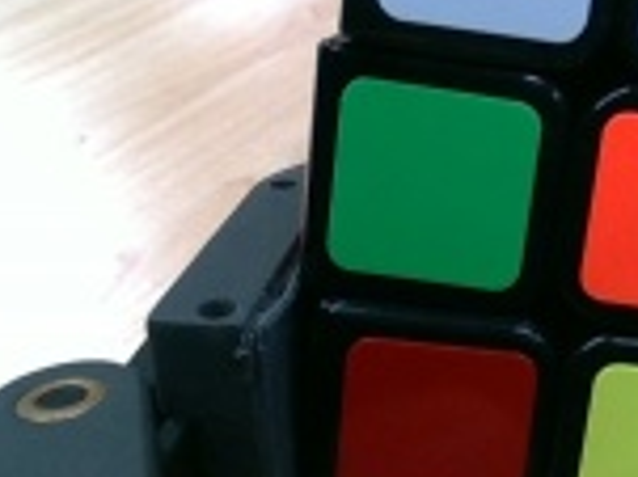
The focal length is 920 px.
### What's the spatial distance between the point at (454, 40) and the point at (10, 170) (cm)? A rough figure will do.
about 27 cm

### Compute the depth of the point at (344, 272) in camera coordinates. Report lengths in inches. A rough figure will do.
about 3 in

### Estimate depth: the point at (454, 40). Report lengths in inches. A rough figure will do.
about 3 in

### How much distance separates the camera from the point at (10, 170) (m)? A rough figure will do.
about 0.32 m

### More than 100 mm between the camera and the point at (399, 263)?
no

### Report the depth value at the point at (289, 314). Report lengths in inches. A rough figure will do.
about 3 in

